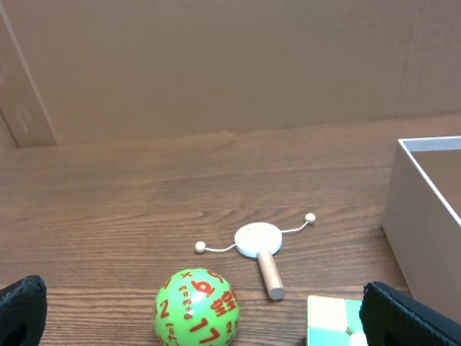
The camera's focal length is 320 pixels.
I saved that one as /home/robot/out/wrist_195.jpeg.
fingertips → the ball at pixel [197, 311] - 134 mm
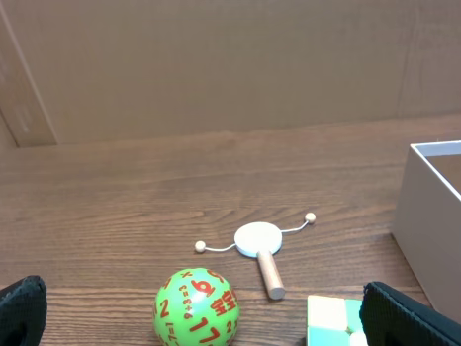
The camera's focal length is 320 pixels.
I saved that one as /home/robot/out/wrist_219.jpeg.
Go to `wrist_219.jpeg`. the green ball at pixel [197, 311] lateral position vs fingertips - 6 mm left
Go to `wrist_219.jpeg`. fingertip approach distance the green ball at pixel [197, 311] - 84 mm
